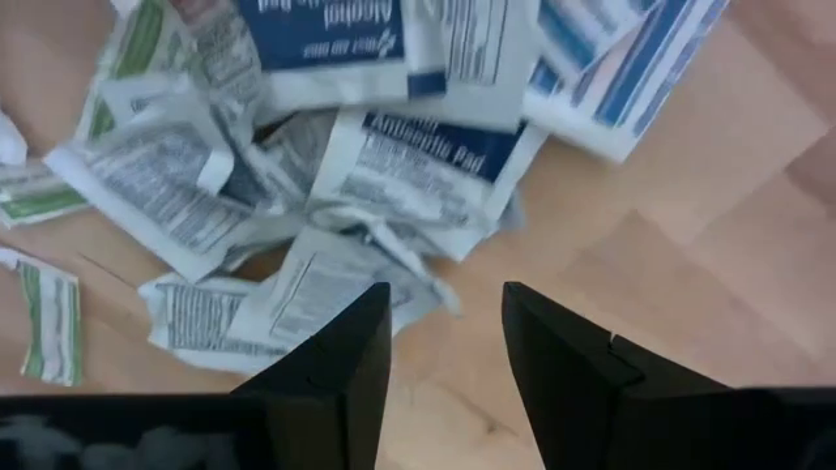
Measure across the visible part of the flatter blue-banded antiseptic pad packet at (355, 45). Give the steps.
True size ≈ 4.4 cm
Edge pixels: (259, 59), (441, 34)
Apparent size = √((441 - 259)² + (59 - 34)²) = 184 px
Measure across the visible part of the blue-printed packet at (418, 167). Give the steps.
True size ≈ 5.0 cm
Edge pixels: (331, 137), (510, 199)
Apparent size = √((510 - 331)² + (199 - 137)²) = 189 px
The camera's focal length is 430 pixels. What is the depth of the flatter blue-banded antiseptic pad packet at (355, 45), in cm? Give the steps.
Depth = focal length × true size / apparent size = 430 × 4.4 / 184 = 10.3 cm
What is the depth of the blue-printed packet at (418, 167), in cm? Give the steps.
Depth = focal length × true size / apparent size = 430 × 5.0 / 189 = 11.4 cm
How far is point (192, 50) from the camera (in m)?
0.10
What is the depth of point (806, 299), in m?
0.13
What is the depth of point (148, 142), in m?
0.11
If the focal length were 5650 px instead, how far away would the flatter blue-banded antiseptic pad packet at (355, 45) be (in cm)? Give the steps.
Depth = focal length × true size / apparent size = 5650 × 4.4 / 184 = 135.1 cm
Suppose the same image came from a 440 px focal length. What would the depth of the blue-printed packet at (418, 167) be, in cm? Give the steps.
Depth = focal length × true size / apparent size = 440 × 5.0 / 189 = 11.6 cm
